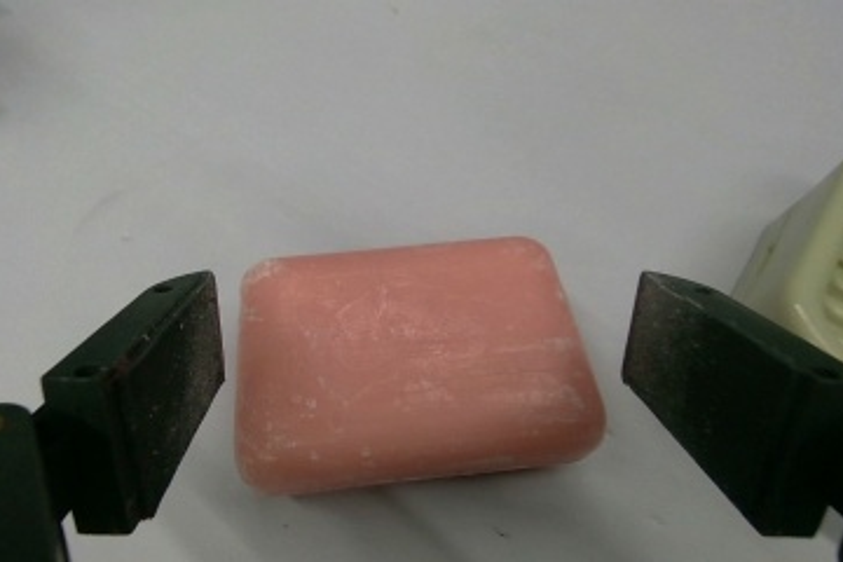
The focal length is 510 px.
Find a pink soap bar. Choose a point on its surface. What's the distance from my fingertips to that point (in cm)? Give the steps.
Where the fingertips would meet: pixel (421, 310), depth: about 11.2 cm
Pink soap bar: pixel (413, 371), depth: about 10.7 cm
Ahead = object depth - fingertip depth = 10.7 - 11.2 = -0.5 cm
Right of the fingertips: about -0.2 cm
Down from the fingertips: about 1.2 cm
Total distance = sqrt(ahead^2 + right^2 + down^2) = sqrt((-0.5)^2 + (-0.2)^2 + 1.2^2) = 1.3 cm
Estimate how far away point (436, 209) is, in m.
0.166
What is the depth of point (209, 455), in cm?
12.6
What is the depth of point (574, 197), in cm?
16.8
